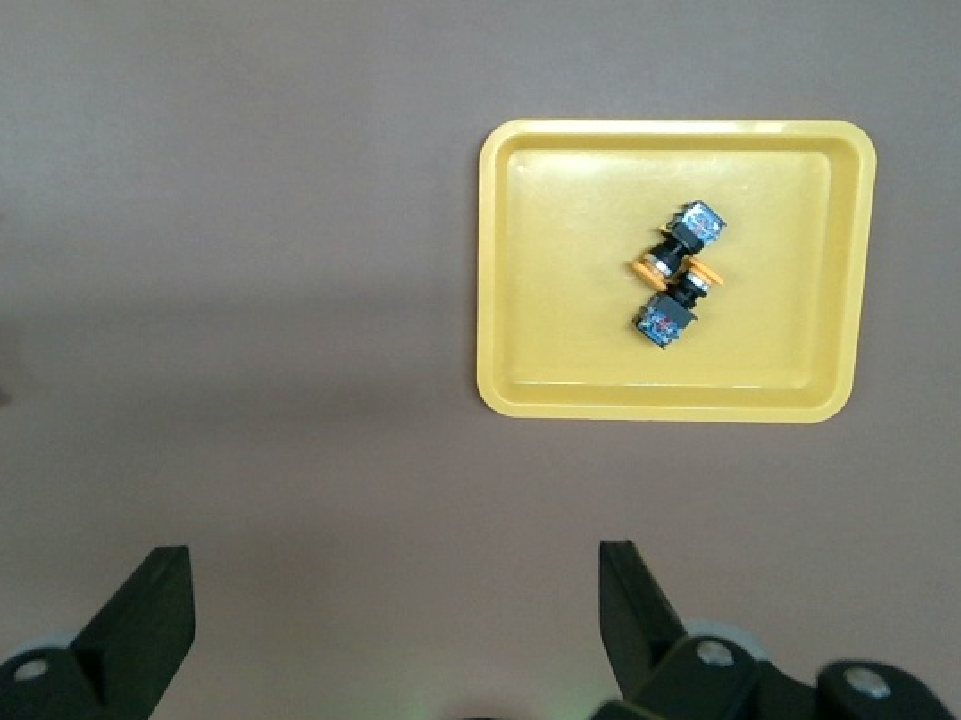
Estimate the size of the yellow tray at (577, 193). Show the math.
True span ≈ 33.4 cm
Edges: (480, 268), (864, 272)
Apparent span = sqrt((864 - 480)^2 + (272 - 268)^2) = 384 px
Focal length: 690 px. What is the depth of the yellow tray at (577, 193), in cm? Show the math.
Depth = focal length * true span / apparent span = 690 * 33.4 / 384 = 60.0 cm
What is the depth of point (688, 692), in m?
0.095
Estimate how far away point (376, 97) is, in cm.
61.7
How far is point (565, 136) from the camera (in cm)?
59.8
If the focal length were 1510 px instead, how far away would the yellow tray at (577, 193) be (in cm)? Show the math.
Depth = focal length * true span / apparent span = 1510 * 33.4 / 384 = 131.3 cm
